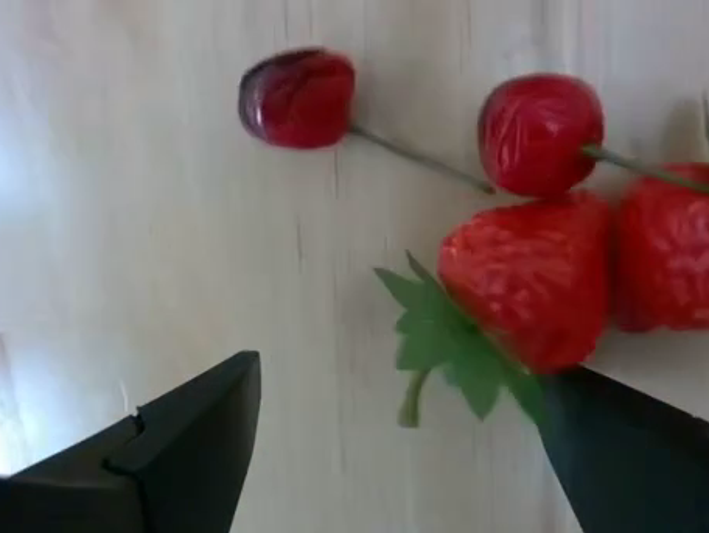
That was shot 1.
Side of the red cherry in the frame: right.
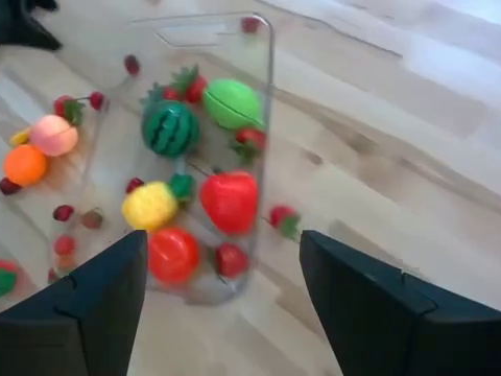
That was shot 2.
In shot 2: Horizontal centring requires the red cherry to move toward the right.
